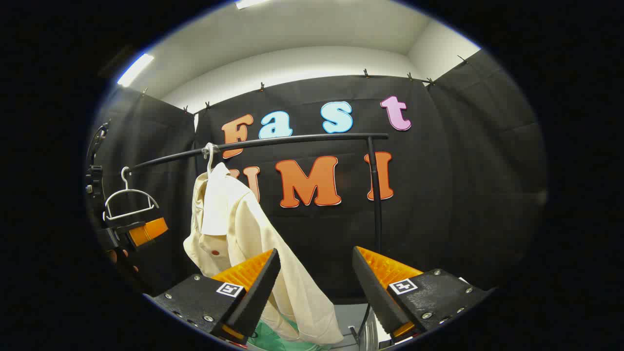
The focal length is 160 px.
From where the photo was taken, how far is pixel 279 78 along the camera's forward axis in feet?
3.431

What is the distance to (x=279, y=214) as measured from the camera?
37.20 inches

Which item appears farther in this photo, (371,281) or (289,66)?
(289,66)

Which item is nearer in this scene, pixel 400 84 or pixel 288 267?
pixel 288 267

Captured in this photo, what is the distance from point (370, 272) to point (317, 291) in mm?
218

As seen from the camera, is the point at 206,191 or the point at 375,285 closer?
the point at 375,285

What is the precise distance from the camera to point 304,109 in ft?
3.224

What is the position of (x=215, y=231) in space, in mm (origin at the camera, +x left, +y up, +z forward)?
(175, -107, 226)

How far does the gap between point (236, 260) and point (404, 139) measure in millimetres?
1088

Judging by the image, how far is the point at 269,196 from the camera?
0.974 metres

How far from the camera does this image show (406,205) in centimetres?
86.3

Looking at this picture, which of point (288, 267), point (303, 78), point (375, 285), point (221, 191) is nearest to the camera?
point (375, 285)

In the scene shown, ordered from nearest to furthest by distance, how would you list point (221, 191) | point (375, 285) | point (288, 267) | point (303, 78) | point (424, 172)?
point (375, 285)
point (288, 267)
point (221, 191)
point (424, 172)
point (303, 78)

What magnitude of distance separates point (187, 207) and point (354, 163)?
1.273 meters

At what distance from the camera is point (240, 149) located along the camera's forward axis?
1050 mm

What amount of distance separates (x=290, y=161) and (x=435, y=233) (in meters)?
1.198

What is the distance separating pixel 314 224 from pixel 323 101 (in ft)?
3.039

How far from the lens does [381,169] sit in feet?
2.931

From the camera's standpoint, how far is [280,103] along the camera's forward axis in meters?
1.016

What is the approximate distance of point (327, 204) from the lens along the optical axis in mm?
912

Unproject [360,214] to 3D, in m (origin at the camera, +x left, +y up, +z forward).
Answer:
(-0.281, -0.235, 0.872)

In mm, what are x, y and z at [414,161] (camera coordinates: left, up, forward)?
(-667, 136, 861)

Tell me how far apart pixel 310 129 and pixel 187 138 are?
3.685ft
